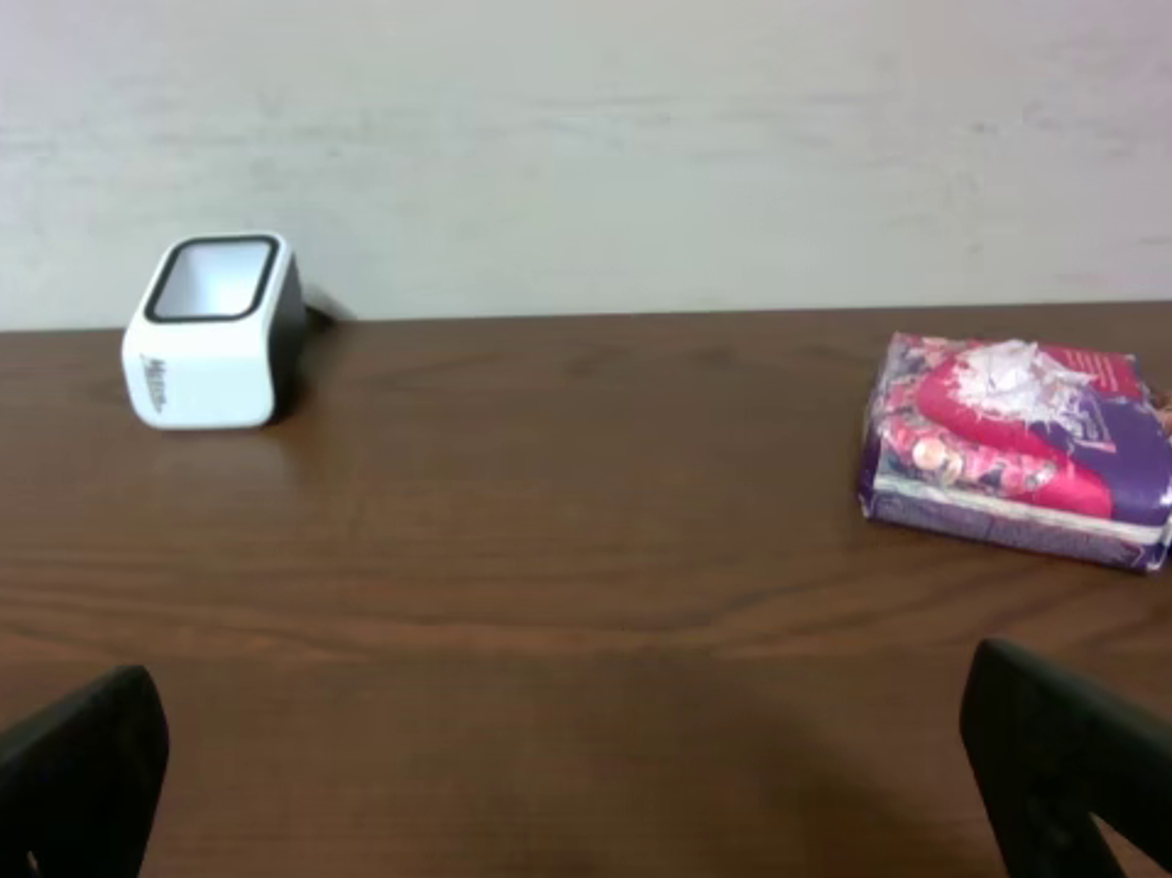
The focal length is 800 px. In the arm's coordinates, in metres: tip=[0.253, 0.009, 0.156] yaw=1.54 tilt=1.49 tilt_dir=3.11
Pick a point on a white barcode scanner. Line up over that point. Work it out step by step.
White barcode scanner: at (214, 338)
Where the gripper would land: below the image
Gap right in the image: about -0.194 m
Gap up in the image: about 0.350 m
Image right, in the arm's axes = (cos(yaw), sin(yaw)) = (cos(1.54), sin(1.54)) = (0.031, 1.000)
Image up, in the arm's axes = (-sin(yaw), cos(yaw)) = (-1.000, 0.031)
Move = gap right * image right + gap up * image up = -0.194 * (0.031, 1.000) + 0.350 * (-1.000, 0.031) = (-0.356, -0.183) m
Target = tip + move = (0.253, 0.009) + (-0.356, -0.183) = (-0.103, -0.174) m
Distance to move = sqrt((-0.356)^2 + (-0.183)^2) = 0.400 m
Lined up before the move (within 0.02 m)? 0.400 >= 0.02, so no
